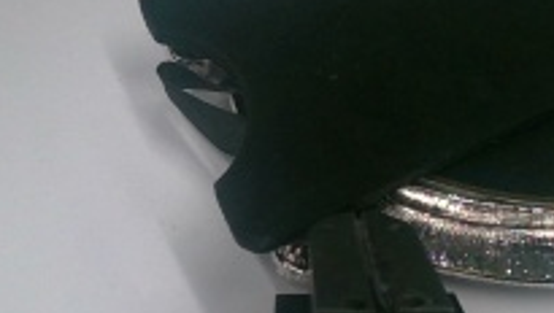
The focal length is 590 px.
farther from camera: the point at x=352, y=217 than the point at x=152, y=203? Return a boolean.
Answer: False
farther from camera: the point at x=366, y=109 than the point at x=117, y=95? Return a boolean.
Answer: False
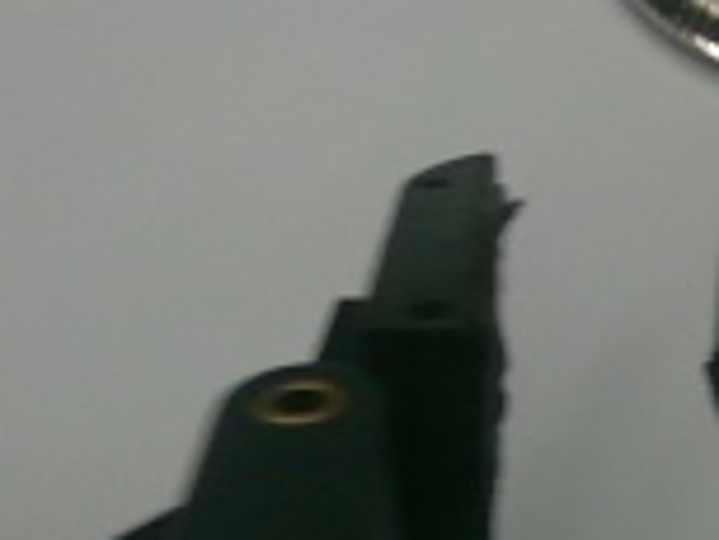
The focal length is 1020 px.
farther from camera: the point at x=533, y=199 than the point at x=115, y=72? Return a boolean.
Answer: False
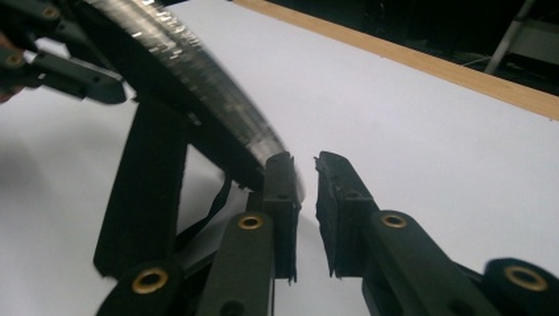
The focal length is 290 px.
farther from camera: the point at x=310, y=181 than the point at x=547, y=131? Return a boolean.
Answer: False
